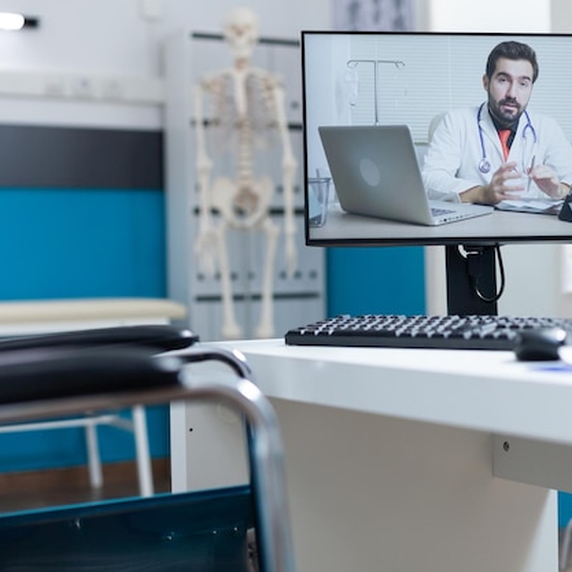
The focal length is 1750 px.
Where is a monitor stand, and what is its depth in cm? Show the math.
Position in the image: (472, 280)
Opposite edges: (471, 246), (473, 313)
Size in the image = √((473 − 471)² + (313 − 246)²) = 67 px
Actual size ≈ 11.1 cm
Distance = focal length × actual size ÷ size in the image = 1750 × 11.1 ÷ 67 = 289.9 cm
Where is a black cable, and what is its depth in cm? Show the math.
Position in the image: (479, 270)
Opposite edges: (482, 248), (493, 302)
Size in the image = √((493 − 482)² + (302 − 248)²) = 55 px
Actual size ≈ 9.0 cm
Distance = focal length × actual size ÷ size in the image = 1750 × 9.0 ÷ 55 = 286.4 cm
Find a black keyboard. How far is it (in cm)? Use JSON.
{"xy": [442, 331], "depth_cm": 243.1}
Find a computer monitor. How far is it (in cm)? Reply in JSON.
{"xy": [467, 146], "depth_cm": 282.9}
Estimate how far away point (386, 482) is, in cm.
281.5
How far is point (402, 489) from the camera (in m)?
2.837
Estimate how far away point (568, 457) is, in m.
2.883
